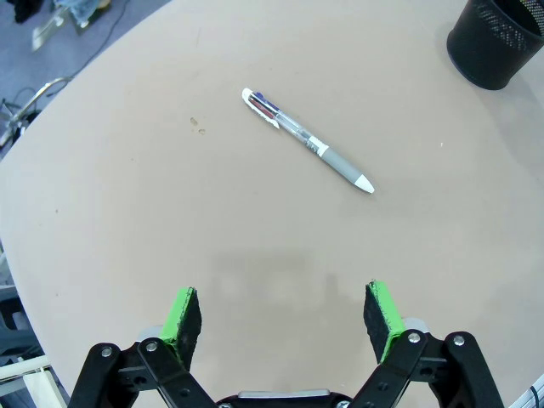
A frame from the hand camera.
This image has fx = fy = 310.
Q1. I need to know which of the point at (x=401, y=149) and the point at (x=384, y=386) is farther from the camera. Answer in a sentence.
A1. That's the point at (x=401, y=149).

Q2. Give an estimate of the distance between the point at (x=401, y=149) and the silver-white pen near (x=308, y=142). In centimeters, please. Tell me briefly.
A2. Just about 8.0 cm.

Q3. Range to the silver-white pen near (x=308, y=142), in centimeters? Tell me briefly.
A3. Estimated at 24.5 cm.

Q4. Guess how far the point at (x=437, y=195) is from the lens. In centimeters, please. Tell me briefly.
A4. Estimated at 23.2 cm.

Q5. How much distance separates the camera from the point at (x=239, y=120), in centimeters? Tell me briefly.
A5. 26.3 cm.

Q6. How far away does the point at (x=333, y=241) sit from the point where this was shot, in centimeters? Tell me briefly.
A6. Roughly 24.1 cm.

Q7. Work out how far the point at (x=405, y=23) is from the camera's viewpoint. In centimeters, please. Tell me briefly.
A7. Depth: 25.2 cm.

